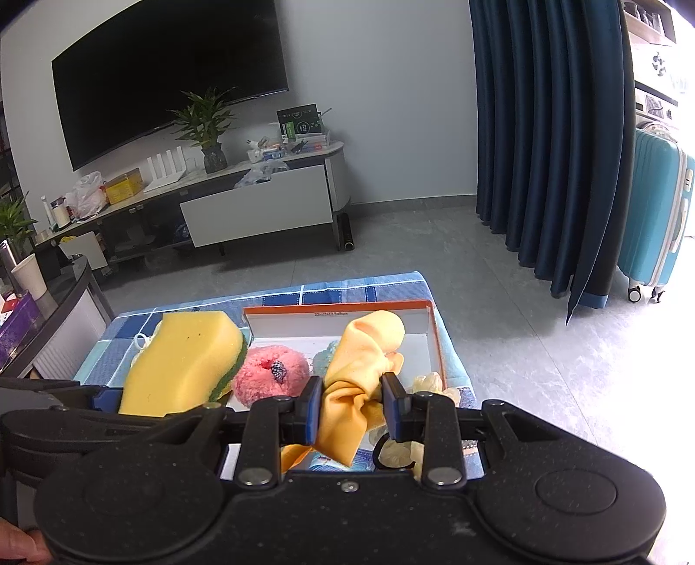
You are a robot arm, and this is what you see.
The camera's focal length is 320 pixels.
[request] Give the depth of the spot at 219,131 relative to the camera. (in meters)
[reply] Around 1.215 m.
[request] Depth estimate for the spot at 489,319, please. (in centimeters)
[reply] Around 95.5 cm.
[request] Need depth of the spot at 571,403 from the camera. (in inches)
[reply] Around 25.8 in.
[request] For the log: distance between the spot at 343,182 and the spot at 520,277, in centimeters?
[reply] Around 84.0 cm.
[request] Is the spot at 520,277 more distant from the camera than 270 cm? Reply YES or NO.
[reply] NO.
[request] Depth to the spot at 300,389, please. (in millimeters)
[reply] Around 297 mm.
